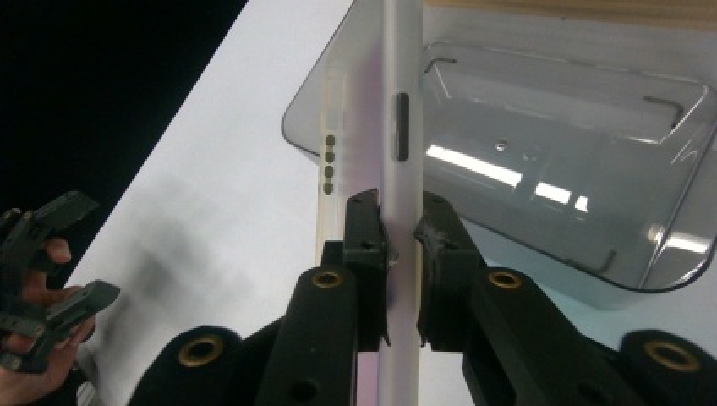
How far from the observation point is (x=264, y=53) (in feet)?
1.473

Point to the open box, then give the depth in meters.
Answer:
[582, 170], 0.251 meters

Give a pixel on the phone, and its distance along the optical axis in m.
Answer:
(401, 102), 0.088 m

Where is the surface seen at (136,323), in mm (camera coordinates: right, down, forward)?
(-233, 128, 384)

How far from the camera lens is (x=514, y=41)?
12.10 inches

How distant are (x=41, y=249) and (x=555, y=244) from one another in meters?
0.408

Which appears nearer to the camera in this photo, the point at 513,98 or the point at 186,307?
the point at 513,98

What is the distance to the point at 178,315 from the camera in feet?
1.191

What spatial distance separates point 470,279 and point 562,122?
24.2 centimetres

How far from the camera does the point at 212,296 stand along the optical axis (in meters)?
0.352

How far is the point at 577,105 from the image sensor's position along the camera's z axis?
268 mm

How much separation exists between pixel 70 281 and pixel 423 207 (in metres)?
0.535

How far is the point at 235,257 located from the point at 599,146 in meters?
0.317

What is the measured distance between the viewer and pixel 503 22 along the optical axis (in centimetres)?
31.9

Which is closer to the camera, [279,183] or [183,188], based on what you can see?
[279,183]

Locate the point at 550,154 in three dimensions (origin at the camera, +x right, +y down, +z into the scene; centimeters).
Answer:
(13.9, -3.4, 26.4)

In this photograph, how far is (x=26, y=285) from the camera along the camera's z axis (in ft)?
1.009

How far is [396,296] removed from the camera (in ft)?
0.289

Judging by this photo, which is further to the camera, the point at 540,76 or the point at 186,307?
the point at 186,307
